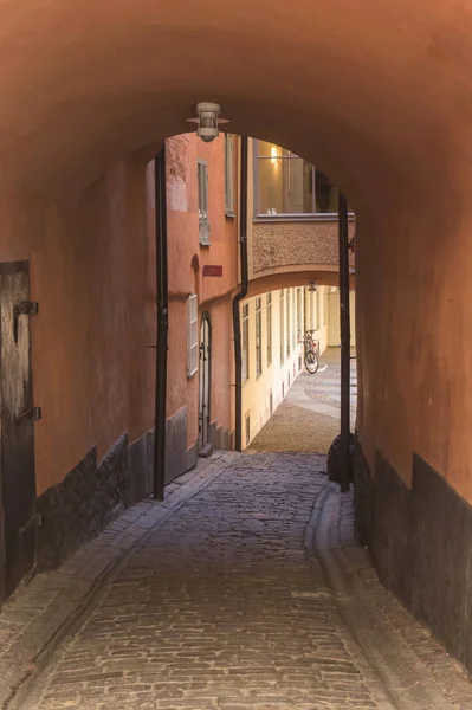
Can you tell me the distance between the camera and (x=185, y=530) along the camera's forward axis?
952 centimetres

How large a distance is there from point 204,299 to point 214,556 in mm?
7658

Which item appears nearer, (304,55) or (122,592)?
(304,55)

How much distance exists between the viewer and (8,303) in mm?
6367

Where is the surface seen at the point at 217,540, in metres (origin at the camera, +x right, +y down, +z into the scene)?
(-0.17, 1.71, 9.11)

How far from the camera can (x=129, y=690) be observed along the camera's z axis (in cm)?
507

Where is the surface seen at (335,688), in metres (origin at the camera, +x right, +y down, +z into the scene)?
(0.52, 1.73, 5.14)

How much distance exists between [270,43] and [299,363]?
27.9 meters

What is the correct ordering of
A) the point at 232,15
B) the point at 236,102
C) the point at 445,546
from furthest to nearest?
the point at 236,102, the point at 445,546, the point at 232,15

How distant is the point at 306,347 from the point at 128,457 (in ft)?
71.4

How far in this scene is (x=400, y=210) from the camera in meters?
6.84

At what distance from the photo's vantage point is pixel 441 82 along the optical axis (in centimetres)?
436

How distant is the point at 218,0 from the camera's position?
4297mm

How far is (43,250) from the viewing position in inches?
284

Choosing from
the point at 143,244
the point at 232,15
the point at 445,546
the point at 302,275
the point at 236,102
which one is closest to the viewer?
the point at 232,15

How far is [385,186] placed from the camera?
278 inches

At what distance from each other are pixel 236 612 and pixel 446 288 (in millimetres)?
2636

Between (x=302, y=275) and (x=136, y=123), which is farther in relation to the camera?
(x=302, y=275)

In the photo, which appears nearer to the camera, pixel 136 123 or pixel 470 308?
pixel 470 308

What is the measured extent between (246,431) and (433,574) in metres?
14.5

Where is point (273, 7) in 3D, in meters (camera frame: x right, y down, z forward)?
(0.16, -1.49, 4.25)

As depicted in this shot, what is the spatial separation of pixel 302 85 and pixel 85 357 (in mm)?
3699

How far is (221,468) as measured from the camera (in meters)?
14.2
